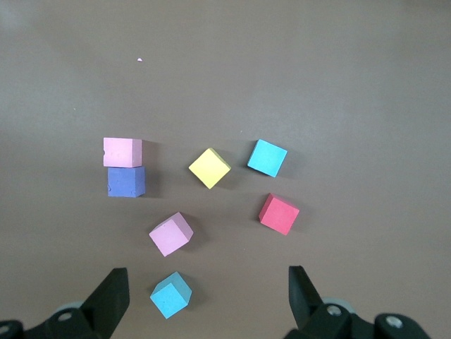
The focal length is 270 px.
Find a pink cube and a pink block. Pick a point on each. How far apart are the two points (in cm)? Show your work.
Pink cube: at (122, 152), depth ≈ 56.2 cm
Pink block: at (173, 233), depth ≈ 56.4 cm
Gap in the image plane ≈ 19.7 cm
Depth gap = 56.4 − 56.2 = 0.2 cm
Straight-line distance = √(gap in the image plane² + depth gap²) = √(19.7² + 0.2²) = 19.7 cm
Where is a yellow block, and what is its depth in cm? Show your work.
Location: (210, 167)
Edge pixels: (199, 157), (220, 178)
Size in pixels = √((220 − 199)² + (178 − 157)²) = 30 px
Physical size ≈ 6.0 cm
Depth = focal length × physical size ÷ size in pixels = 270 × 6.0 ÷ 30 = 54.0 cm
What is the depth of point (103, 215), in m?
0.64
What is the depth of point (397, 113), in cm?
57.7
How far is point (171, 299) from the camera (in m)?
0.58
